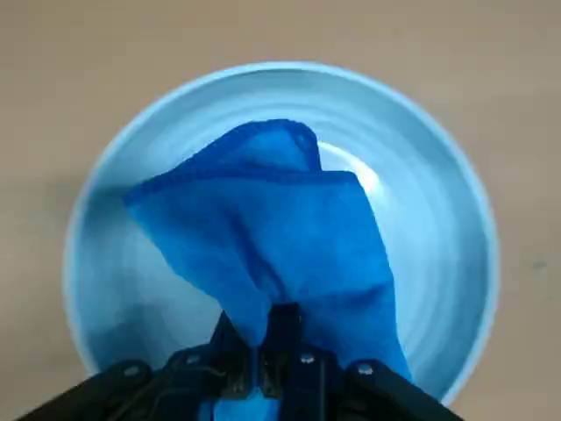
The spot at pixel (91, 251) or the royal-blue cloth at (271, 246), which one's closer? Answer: Measured from the camera, the closer of the royal-blue cloth at (271, 246) and the spot at pixel (91, 251) is the royal-blue cloth at (271, 246).
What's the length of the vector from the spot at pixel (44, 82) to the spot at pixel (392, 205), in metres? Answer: A straight line from the spot at pixel (44, 82) to the spot at pixel (392, 205) would be 0.185 m long.
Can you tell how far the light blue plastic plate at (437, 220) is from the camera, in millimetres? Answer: The light blue plastic plate at (437, 220) appears at a camera distance of 170 mm.
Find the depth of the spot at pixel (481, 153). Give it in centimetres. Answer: The spot at pixel (481, 153) appears at a camera distance of 17.9 cm.
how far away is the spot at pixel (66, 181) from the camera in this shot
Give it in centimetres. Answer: The distance between the lens and the spot at pixel (66, 181) is 17.1 cm.
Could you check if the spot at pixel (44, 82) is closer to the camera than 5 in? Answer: nope
